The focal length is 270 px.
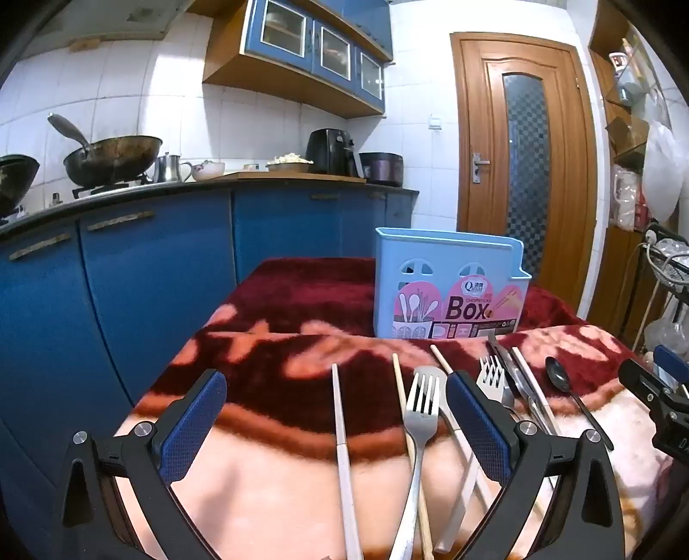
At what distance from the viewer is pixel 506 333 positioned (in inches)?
11.04

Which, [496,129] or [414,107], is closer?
[496,129]

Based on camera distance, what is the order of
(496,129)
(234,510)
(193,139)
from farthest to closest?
(496,129), (193,139), (234,510)

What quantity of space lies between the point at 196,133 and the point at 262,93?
44.1cm

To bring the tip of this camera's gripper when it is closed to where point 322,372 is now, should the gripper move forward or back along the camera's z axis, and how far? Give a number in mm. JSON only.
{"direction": "forward", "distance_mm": 87}

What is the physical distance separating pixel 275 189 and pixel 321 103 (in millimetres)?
994

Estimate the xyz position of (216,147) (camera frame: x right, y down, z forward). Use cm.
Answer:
(-53.5, -64.9, 95.0)

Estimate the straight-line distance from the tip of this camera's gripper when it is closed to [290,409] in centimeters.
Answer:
7.4

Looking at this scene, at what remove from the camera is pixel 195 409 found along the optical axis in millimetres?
77

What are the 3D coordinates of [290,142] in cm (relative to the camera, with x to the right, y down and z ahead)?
(-26.6, -83.9, 128.1)

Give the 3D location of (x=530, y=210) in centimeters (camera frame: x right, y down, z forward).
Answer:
(107.0, -47.5, 114.9)

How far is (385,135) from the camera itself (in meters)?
1.492

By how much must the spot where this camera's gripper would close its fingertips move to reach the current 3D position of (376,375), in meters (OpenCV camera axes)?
(0.031, 0.032, 0.082)

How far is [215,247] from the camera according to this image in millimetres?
590

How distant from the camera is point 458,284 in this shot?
0.823 feet

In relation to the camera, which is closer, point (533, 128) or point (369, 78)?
point (533, 128)

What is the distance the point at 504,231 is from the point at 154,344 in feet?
5.407

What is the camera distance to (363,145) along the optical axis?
1596 millimetres

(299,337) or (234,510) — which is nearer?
(234,510)

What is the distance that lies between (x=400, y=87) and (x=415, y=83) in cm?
10.6

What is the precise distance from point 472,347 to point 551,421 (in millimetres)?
123

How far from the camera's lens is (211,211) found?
55.3 cm

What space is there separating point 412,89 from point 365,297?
64.59 inches

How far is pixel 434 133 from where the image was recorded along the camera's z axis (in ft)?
4.313

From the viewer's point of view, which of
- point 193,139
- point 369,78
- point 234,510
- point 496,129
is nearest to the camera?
point 234,510

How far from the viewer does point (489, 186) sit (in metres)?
1.245

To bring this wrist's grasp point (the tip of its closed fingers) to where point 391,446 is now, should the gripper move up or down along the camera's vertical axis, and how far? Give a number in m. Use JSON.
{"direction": "down", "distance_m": 0.060}
